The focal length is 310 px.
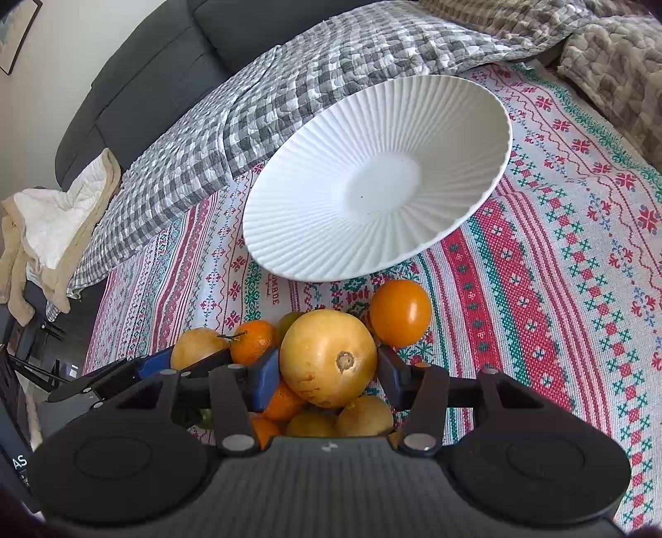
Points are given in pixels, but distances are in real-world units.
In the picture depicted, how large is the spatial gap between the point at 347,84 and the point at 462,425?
32.6 cm

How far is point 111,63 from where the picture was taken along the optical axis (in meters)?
0.71

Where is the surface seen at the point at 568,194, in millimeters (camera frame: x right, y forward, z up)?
(137, 131, 49)

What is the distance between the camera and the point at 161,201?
416mm

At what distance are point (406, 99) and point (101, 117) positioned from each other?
3.982 feet

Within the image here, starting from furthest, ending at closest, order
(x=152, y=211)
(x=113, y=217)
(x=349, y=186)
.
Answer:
(x=113, y=217) > (x=152, y=211) > (x=349, y=186)

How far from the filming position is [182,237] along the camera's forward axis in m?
0.40

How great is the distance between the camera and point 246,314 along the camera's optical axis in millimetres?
247

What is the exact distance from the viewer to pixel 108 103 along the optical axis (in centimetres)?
78.7

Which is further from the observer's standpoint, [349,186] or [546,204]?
[349,186]

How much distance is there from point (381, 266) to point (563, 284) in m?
0.10

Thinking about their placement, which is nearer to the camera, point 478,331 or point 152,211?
point 478,331

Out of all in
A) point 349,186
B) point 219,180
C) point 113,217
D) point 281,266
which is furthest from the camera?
point 113,217

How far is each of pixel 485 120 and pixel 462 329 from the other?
0.443ft

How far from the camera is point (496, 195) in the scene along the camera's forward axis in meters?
0.17

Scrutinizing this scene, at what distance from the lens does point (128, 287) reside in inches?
17.07

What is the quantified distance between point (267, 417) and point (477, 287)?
13.9 centimetres

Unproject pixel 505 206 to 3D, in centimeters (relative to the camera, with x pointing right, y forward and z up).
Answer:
(10.3, 15.4, 4.3)

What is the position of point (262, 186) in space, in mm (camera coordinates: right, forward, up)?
(-59, 260, 84)

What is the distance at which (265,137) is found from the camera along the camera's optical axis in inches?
13.43

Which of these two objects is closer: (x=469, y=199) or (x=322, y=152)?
(x=469, y=199)

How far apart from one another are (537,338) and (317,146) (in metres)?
0.24

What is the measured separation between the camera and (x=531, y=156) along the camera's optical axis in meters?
0.17
